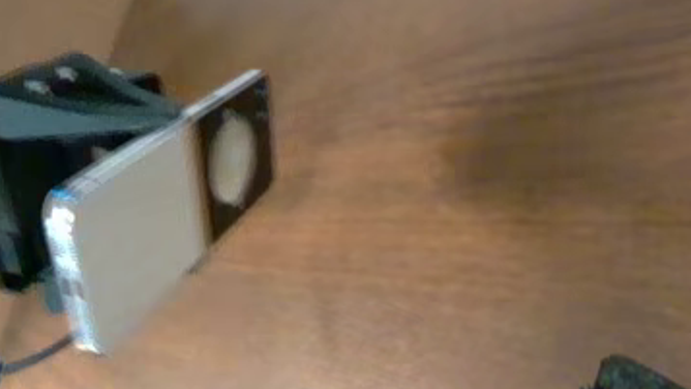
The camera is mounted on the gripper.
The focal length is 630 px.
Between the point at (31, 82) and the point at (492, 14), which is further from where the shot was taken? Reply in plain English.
The point at (492, 14) is farther.
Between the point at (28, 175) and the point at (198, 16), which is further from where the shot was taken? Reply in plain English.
The point at (198, 16) is farther.
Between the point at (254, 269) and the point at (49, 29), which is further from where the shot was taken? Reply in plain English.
The point at (49, 29) is farther.
